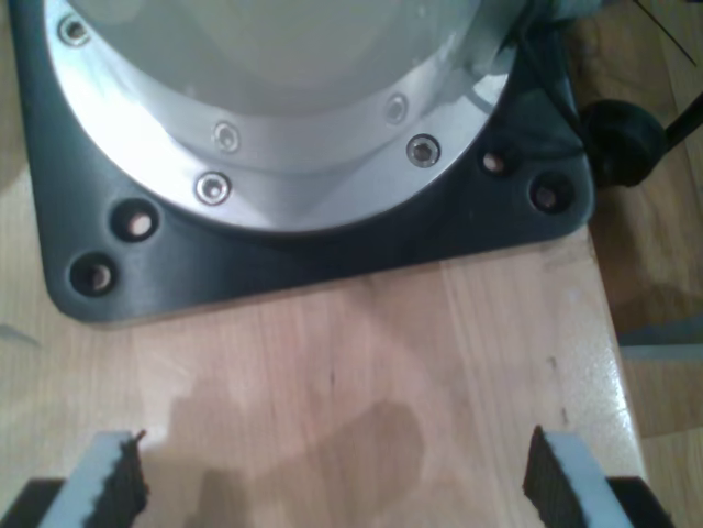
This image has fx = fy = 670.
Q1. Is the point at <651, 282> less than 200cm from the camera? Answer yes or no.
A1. Yes.

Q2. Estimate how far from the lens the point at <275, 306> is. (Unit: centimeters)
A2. Estimated at 17.9cm.

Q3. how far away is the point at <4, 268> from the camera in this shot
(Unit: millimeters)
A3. Somewhere near 177mm.

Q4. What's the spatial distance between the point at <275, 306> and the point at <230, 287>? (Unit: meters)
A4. It comes to 0.013m.

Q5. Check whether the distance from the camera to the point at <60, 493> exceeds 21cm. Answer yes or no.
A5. No.

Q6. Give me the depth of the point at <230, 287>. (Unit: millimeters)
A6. Roughly 174mm.

